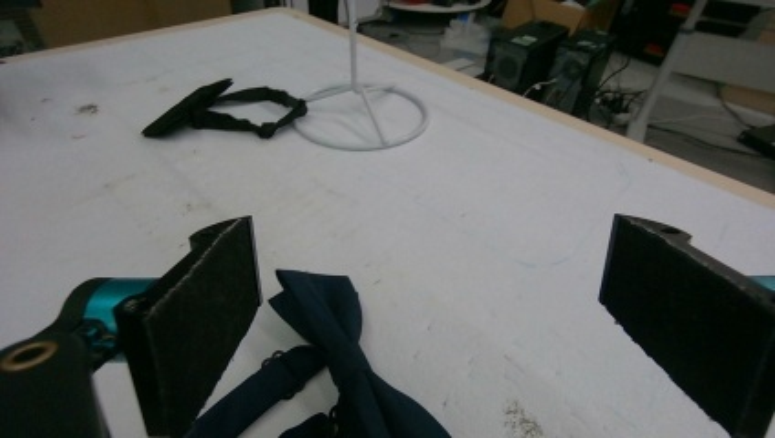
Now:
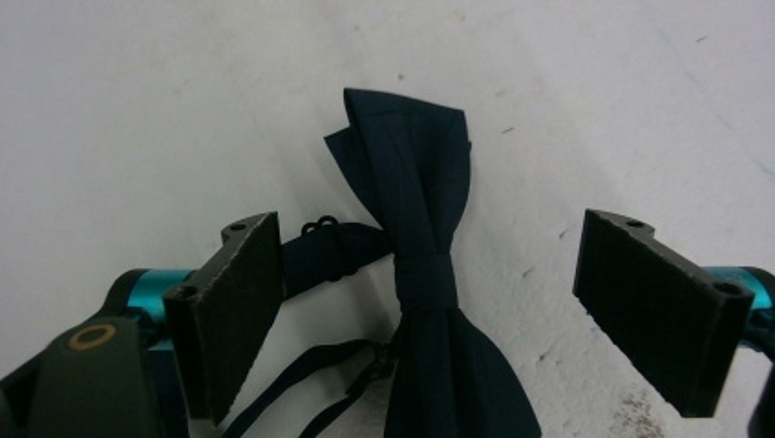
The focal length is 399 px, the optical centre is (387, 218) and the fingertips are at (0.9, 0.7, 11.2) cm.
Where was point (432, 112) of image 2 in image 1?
[329, 279]
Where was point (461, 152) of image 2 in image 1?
[351, 294]
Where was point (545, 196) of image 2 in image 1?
[411, 309]
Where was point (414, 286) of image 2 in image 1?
[341, 365]
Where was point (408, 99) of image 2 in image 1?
[314, 275]
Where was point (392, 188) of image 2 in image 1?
[313, 318]
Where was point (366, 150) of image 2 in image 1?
[295, 298]
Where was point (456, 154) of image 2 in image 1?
[348, 296]
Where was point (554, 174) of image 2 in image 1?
[412, 296]
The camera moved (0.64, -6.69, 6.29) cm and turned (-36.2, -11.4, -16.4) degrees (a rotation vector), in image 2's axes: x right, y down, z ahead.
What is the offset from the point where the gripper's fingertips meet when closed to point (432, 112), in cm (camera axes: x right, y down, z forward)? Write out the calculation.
In image 1: (329, 279)
Lens distortion: small
Corrected for the turn = (329, 279) rotated by (36.2, 11.4, 16.4) degrees = (432, 4)
Parallax in y = 4 − 112 = -108 px
Pixels from centre = 4 − 218 = -214 px
Depth = (focal length × move down − pixels from centre × move ahead) / parallax = (399 × (-6.69) − (-214) × 6.29) / (-108) = (-2669.31 − (-1346.06)) / (-108) = -1323.25 / (-108) = 12.3 cm
Right of the camera = (x − centre x) × depth / focal length = (432 − 387) × 12.3 / 399 = 1.4 cm
Down from the camera = (y − centre y) × depth / focal length = (112 − 218) × 12.3 / 399 = -3.3 cm
Offset = (right, down, depth) − fingertips = (1.4, -3.3, 12.3) − (0.9, 0.7, 11.2) = (0.5, -4.0, 1.1) cm
Between the fingers? no
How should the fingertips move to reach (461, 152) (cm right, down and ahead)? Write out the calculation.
In image 1: (351, 294)
Lens distortion: small
Corrected for the turn = (351, 294) rotated by (36.2, 11.4, 16.4) degrees = (450, 29)
Parallax in y = 29 − 152 = -123 px
Pixels from centre = 29 − 218 = -189 px
Depth = (focal length × move down − pixels from centre × move ahead) / parallax = (399 × (-6.69) − (-189) × 6.29) / (-123) = (-2669.31 − (-1188.81)) / (-123) = -1480.5 / (-123) = 12.0 cm
Right of the camera = (x − centre x) × depth / focal length = (461 − 387) × 12.0 / 399 = 2.2 cm
Down from the camera = (y − centre y) × depth / focal length = (152 − 218) × 12.0 / 399 = -2.0 cm
Offset = (right, down, depth) − fingertips = (2.2, -2.0, 12.0) − (0.9, 0.7, 11.2) = (1.3, -2.7, 0.8) cm
Between the fingers? no
